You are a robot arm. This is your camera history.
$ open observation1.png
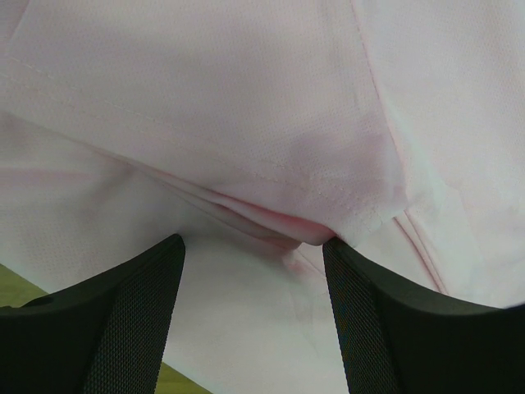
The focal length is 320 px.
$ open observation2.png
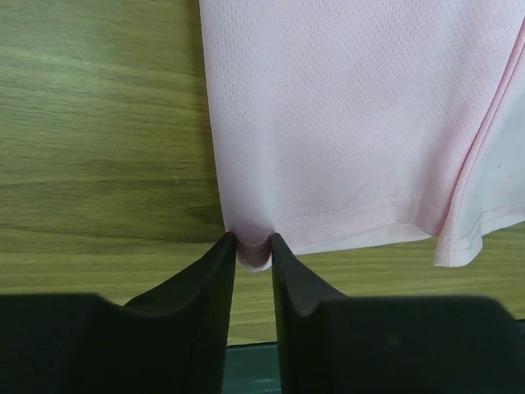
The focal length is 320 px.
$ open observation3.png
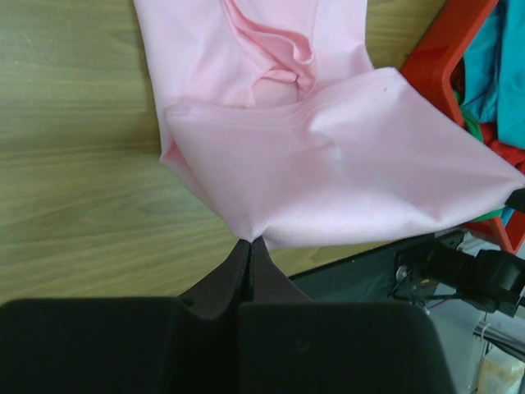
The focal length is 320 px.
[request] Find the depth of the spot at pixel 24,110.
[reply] 21.7 cm
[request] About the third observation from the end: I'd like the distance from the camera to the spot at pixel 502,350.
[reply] 4.2 cm
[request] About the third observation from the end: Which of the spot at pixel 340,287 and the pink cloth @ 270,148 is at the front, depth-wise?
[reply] The spot at pixel 340,287
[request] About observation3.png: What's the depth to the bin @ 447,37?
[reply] 37.3 cm
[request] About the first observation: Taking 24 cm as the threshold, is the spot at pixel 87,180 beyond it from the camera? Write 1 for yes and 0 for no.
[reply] 0
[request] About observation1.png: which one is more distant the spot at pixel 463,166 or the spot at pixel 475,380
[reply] The spot at pixel 463,166
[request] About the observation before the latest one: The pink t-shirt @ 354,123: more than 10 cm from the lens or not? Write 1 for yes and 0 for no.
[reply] 1
